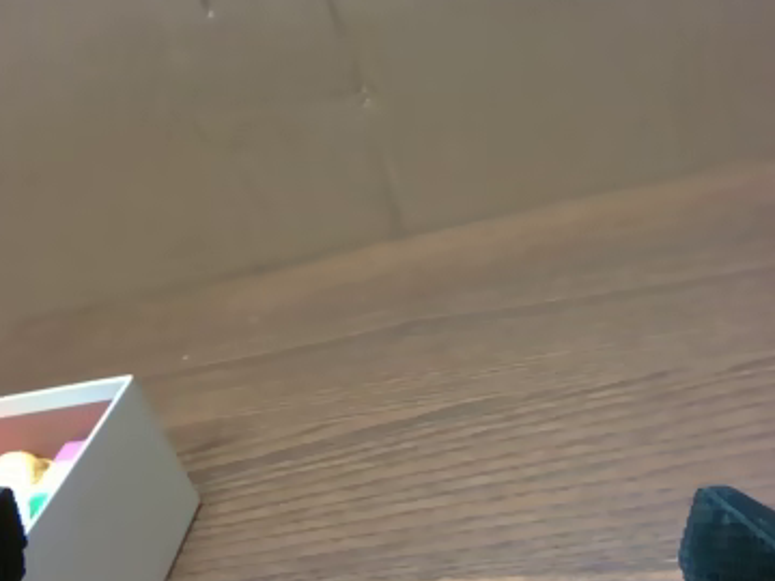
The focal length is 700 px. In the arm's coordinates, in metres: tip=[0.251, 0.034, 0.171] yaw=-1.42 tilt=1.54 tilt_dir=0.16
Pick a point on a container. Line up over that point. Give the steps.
Container: at (125, 500)
Spot straight below the gripper: below the picture
Error right in the picture ≈ -0.151 m
Error up in the picture ≈ 0.179 m
Picture right, in the arm's axes = (cos(yaw), sin(yaw)) = (cos(-1.42), sin(-1.42)) = (0.150, -0.989)
Picture up, in the arm's axes = (-sin(yaw), cos(yaw)) = (0.989, 0.150)
Move = error right × picture right + error up × picture up = -0.151 × (0.150, -0.989) + 0.179 × (0.989, 0.150) = (0.154, 0.176) m
Goal = tip + move = (0.251, 0.034) + (0.154, 0.176) = (0.405, 0.210) m
Distance to move = √(0.154² + 0.176²) = 0.234 m
Lined up already (within 0.02 m)? 0.234 ≥ 0.02, so no
